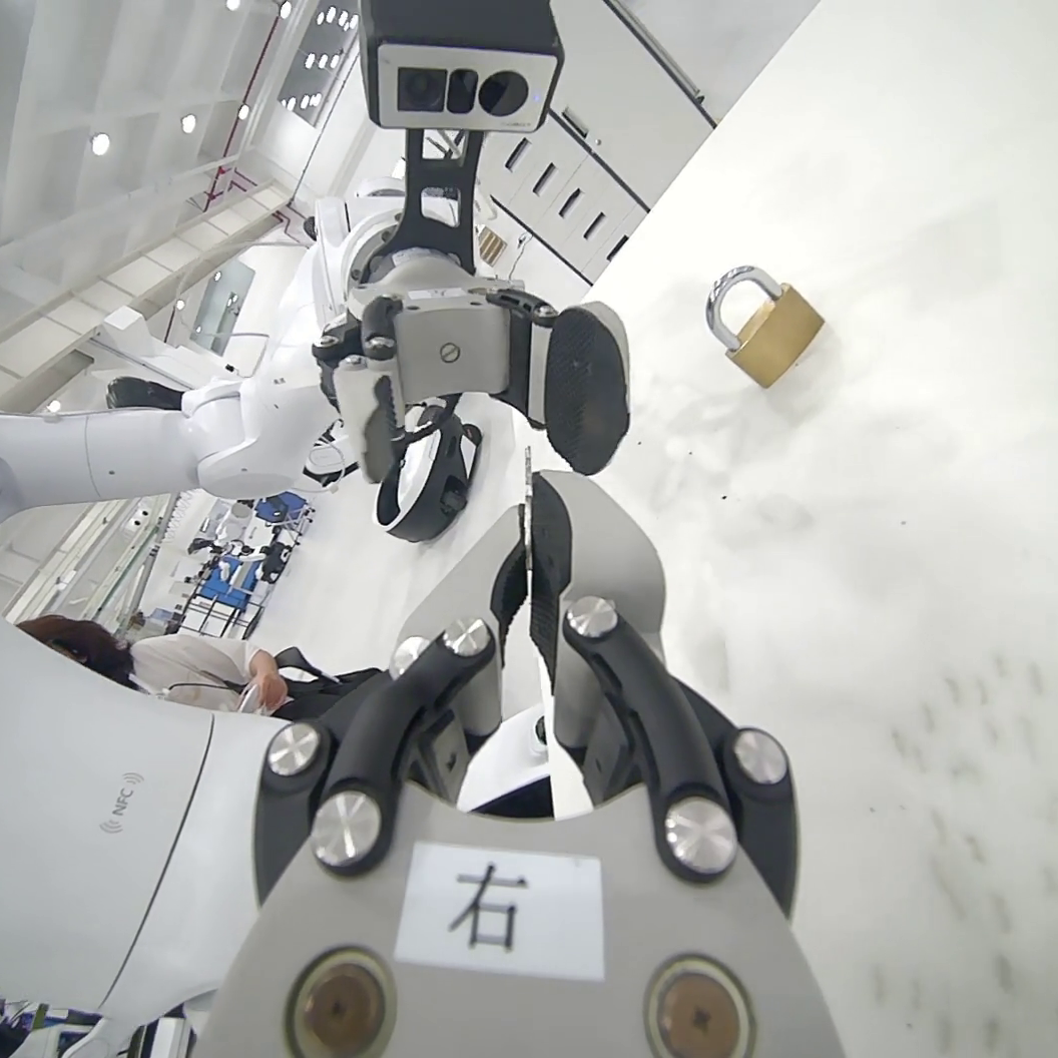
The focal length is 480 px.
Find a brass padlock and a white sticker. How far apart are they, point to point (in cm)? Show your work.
Brass padlock: at (783, 325), depth ≈ 23.9 cm
White sticker: at (476, 909), depth ≈ 4.9 cm
Gap in the image plane ≈ 19.8 cm
Depth gap = 23.9 - 4.9 = 19.0 cm
Straight-line distance = √(gap in the image plane² + depth gap²) = √(19.8² + 19.0²) = 27.4 cm
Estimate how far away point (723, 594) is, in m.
0.225
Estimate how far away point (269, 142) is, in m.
4.961
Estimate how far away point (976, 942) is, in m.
0.105
